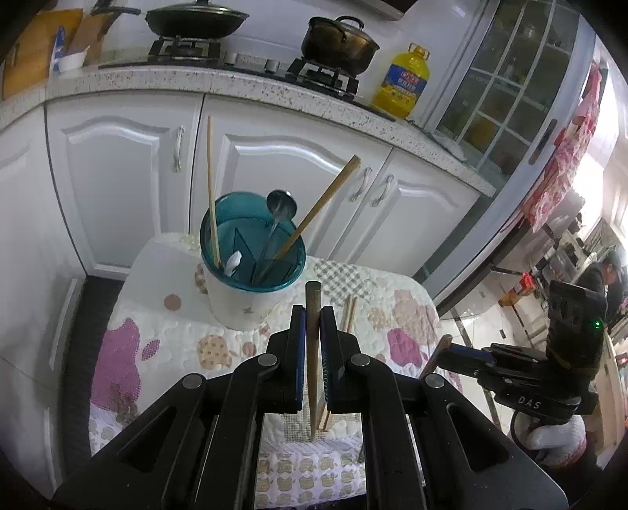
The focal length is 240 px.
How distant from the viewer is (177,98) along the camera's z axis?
1.122ft

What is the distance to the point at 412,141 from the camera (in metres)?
0.489

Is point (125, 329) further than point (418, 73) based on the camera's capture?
No

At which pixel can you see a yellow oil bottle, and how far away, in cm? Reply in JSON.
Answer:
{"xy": [402, 84], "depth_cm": 72.8}

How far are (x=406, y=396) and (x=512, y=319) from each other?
8.089 feet

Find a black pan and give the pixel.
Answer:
[196, 19]

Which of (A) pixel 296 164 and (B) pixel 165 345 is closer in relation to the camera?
(B) pixel 165 345

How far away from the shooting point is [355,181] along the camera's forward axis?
0.585 m

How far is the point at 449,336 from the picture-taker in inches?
7.16

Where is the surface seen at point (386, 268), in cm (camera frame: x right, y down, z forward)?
(29.4, 4.5, 91.5)

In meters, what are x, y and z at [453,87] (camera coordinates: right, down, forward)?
(0.685, -0.815, 0.798)

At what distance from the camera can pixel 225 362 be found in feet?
0.884

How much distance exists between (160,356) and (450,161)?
2.464 feet

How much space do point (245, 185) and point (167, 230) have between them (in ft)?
0.860

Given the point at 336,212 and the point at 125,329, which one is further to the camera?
the point at 336,212

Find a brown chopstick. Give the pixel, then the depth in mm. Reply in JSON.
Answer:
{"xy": [313, 353], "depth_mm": 121}

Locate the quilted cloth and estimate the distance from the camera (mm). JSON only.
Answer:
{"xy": [165, 345], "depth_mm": 250}

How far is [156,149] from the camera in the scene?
1.345 feet

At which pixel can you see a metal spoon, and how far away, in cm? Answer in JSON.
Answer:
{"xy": [280, 212], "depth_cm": 28.7}

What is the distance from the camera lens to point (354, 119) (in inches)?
17.11

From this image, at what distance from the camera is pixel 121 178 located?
0.429 meters

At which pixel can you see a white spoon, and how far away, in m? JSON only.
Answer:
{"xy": [233, 260], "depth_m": 0.209}

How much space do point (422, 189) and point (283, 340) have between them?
0.685 meters
